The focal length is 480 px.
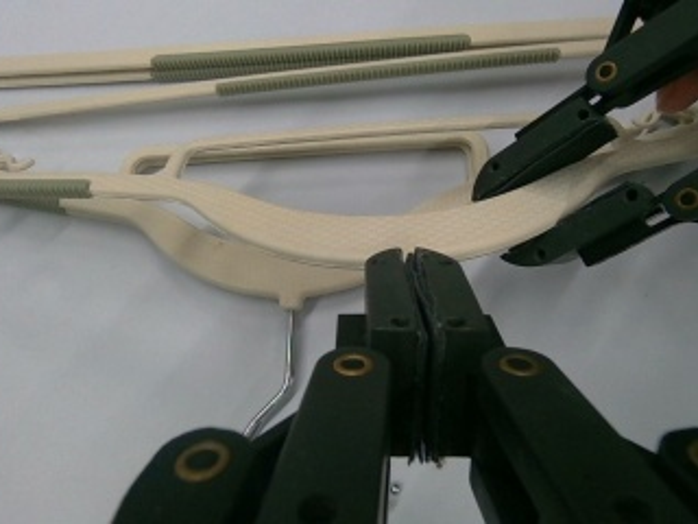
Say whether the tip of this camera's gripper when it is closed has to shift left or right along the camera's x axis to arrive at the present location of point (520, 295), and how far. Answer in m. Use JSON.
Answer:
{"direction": "right", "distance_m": 0.051}

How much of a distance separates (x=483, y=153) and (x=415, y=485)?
0.419ft

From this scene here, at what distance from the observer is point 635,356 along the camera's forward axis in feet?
0.53

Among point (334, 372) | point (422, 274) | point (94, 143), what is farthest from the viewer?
point (94, 143)

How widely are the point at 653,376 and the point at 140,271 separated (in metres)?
0.19

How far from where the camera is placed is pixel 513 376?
0.07 meters

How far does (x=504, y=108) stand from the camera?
0.21m

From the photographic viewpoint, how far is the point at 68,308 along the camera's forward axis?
0.621 ft

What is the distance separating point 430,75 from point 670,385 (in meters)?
0.16

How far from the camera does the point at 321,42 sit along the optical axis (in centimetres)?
23.0

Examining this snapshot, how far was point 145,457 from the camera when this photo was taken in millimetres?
164

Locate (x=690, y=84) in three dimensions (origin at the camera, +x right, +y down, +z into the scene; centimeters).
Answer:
(9.8, -5.1, 13.2)

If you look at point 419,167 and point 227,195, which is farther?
point 419,167

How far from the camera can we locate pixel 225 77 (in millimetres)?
231

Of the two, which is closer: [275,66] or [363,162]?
[363,162]

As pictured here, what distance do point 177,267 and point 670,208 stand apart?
168 millimetres

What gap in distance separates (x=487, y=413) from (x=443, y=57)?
0.20 meters

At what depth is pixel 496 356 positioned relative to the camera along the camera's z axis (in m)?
0.07

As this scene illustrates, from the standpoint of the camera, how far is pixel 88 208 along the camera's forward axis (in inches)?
7.97

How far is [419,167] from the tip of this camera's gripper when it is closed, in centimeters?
10.1

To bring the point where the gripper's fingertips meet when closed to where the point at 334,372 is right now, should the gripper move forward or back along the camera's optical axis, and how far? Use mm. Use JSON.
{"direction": "back", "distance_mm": 45}

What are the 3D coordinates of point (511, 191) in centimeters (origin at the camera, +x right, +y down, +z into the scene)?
(4.6, -2.0, 13.2)

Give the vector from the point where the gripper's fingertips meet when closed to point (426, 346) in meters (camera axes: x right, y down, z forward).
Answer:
(0.000, 0.006, -0.037)

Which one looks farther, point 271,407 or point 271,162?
point 271,162

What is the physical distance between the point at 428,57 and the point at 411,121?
37mm

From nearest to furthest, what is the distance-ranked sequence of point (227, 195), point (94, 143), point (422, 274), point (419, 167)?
point (422, 274) < point (227, 195) < point (419, 167) < point (94, 143)

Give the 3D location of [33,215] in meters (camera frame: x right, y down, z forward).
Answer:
(-0.138, -0.021, 0.209)
